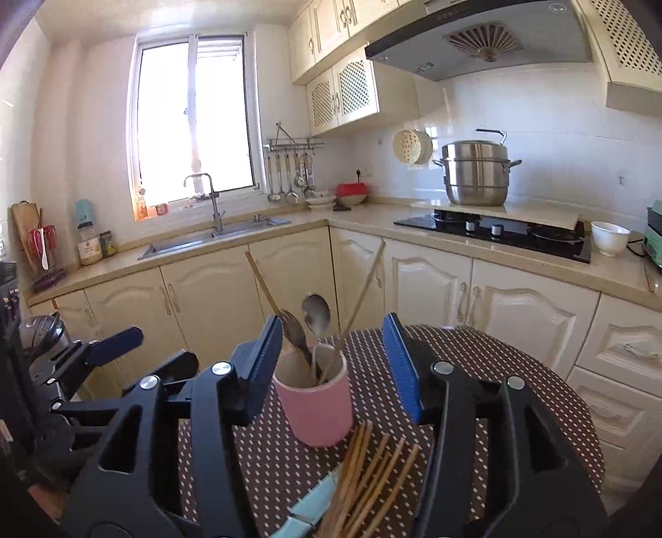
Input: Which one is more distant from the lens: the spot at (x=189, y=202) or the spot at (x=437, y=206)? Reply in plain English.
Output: The spot at (x=189, y=202) is deeper.
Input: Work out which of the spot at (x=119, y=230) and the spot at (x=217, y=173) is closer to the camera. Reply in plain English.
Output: Closer: the spot at (x=119, y=230)
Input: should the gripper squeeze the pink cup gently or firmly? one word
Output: Gently
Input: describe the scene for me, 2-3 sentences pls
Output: A kitchen with cream cabinets, a sink under a bright window and a gas hob with a steel pot beneath a range hood. In front is a round table with a dark spotted cover, holding a pink cup of utensils and a bunch of wooden sticks. Two black gripper jaws with blue inner faces reach in from the bottom.
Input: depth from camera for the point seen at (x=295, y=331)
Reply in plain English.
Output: That's 0.9 ft.
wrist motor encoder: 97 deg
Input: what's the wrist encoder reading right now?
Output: 97 deg
